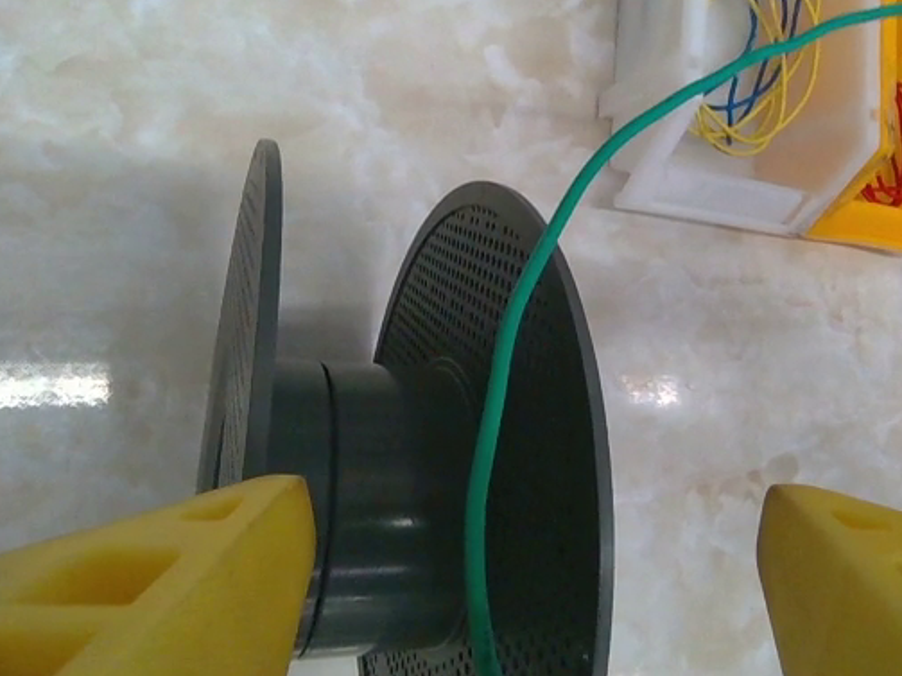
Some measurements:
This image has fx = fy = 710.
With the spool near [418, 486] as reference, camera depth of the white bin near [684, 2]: farther.
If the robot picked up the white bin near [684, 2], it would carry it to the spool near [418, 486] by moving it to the left in the frame.
